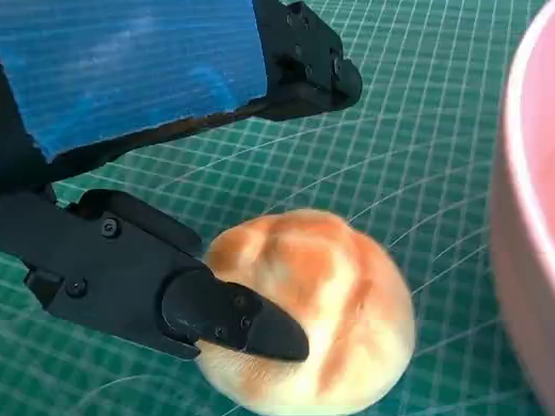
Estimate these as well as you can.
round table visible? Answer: No.
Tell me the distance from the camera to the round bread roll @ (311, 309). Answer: 5.3 inches.
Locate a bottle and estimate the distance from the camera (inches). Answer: Bottle not found.
